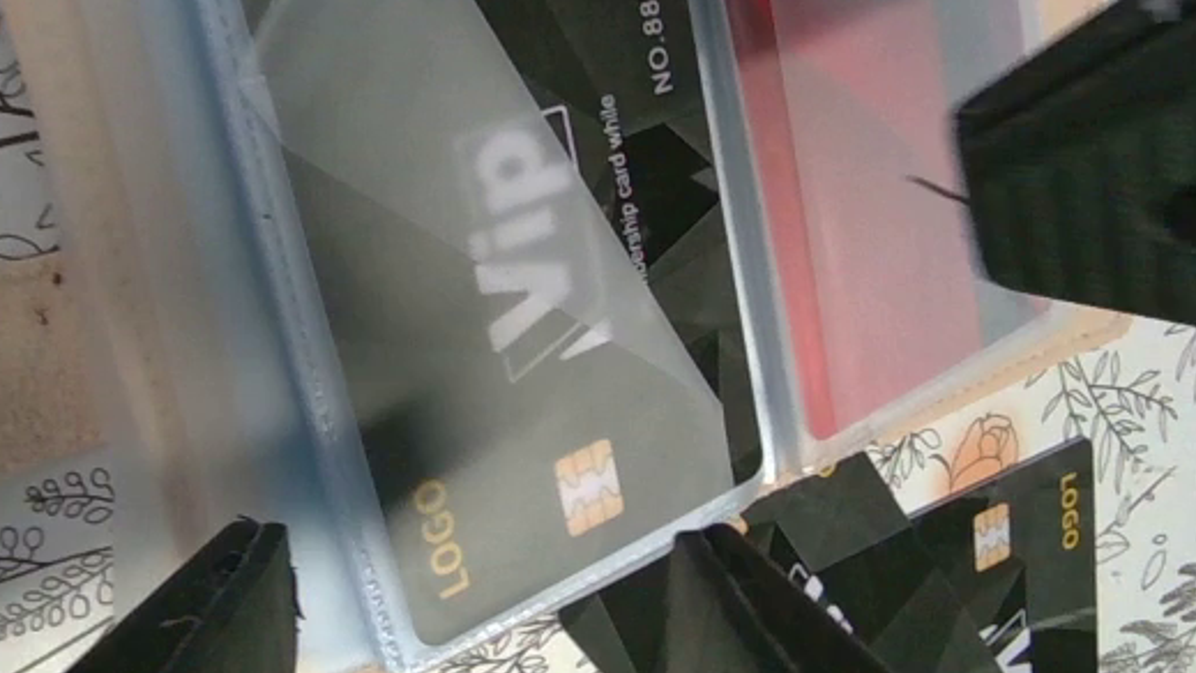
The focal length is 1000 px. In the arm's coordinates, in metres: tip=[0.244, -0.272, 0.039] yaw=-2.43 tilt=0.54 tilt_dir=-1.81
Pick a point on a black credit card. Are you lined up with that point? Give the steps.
Black credit card: pixel (540, 455)
Going straight down, the gripper lands at: (406, 498)
Offset right in the picture ≈ 0.018 m
Offset up in the picture ≈ 0.002 m
Picture right, in the arm's axes = (cos(yaw), sin(yaw)) = (cos(-2.43), sin(-2.43)) = (-0.757, -0.653)
Picture up, in the arm's axes = (-sin(yaw), cos(yaw)) = (0.653, -0.757)
Move = offset right × picture right + offset up × picture up = 0.018 × (-0.757, -0.653) + 0.002 × (0.653, -0.757) = (-0.012, -0.013) m
New position = tip + move = (0.244, -0.272) + (-0.012, -0.013) = (0.232, -0.285) m
Distance to move = √((-0.012)² + (-0.013)²) = 0.018 m
Lined up (within 0.02 m)? 0.018 < 0.02, so yes
